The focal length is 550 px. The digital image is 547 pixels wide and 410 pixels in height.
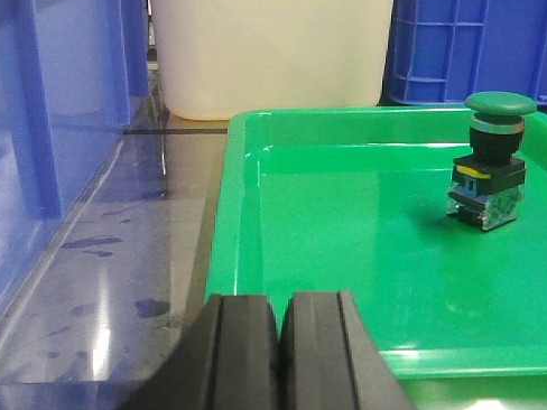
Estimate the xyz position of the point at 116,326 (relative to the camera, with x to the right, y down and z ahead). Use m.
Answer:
(-0.070, 0.054, 0.250)

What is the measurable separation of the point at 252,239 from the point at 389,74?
35.5 centimetres

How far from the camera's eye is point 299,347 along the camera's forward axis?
0.092 meters

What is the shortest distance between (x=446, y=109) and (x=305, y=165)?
0.138m

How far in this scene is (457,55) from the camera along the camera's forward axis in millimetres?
545

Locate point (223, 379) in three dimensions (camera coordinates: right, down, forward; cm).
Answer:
(-0.8, 2.7, 8.6)

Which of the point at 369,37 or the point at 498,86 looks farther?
the point at 498,86

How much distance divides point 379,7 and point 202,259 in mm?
321

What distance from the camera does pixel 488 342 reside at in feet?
0.775

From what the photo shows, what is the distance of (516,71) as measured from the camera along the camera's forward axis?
1.821 ft

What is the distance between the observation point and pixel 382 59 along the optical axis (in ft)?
1.766

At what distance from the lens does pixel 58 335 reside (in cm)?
24.4

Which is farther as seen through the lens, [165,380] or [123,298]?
[123,298]

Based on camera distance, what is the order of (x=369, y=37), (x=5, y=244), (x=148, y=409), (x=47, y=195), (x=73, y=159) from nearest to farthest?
1. (x=148, y=409)
2. (x=5, y=244)
3. (x=47, y=195)
4. (x=73, y=159)
5. (x=369, y=37)

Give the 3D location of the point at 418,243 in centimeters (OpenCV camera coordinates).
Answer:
(8.2, 2.2, 31.4)

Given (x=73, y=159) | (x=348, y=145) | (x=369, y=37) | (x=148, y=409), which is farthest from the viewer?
(x=369, y=37)

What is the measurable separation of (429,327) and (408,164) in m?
0.205

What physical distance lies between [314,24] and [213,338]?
44.6cm

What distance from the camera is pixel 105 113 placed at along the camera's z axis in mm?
436

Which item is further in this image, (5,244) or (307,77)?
(307,77)

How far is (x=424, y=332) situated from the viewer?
243mm

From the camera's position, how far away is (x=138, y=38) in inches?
20.82

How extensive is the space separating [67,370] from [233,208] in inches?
4.28
